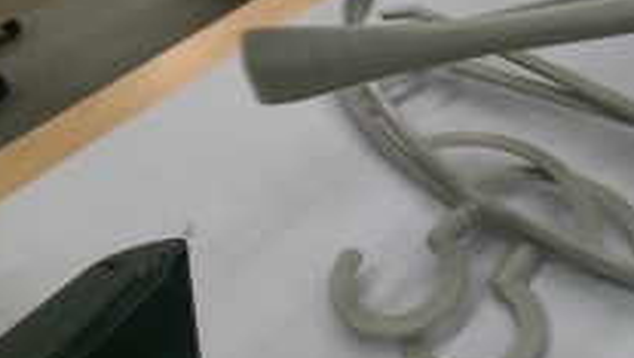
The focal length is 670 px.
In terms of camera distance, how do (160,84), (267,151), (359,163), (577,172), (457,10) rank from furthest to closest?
(160,84), (457,10), (267,151), (359,163), (577,172)

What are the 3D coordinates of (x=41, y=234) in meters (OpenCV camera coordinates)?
(-0.158, 0.033, 0.415)

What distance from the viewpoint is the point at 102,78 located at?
1789 mm

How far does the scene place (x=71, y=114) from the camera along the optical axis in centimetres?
54.4

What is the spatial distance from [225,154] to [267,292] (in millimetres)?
122

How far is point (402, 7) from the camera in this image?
477mm

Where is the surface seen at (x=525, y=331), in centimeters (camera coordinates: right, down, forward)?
(9.0, 6.6, 27.4)

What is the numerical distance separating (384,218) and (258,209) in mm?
75

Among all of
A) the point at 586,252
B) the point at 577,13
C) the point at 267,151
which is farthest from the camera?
the point at 267,151

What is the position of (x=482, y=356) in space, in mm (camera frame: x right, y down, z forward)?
(72, 77, 277)

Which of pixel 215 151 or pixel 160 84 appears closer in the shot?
pixel 215 151

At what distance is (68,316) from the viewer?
77mm

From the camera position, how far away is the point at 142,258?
9.1cm

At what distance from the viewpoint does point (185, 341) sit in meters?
0.092

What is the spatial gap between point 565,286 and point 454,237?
5.6 centimetres

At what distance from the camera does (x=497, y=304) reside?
0.294 meters

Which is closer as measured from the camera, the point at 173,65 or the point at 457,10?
the point at 457,10

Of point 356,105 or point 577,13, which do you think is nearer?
point 577,13

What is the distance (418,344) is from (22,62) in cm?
189.8

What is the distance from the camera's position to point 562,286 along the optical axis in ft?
0.957

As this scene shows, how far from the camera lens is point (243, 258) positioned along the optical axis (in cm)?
35.9

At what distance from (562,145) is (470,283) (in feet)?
0.356

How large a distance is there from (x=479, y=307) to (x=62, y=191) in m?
0.277
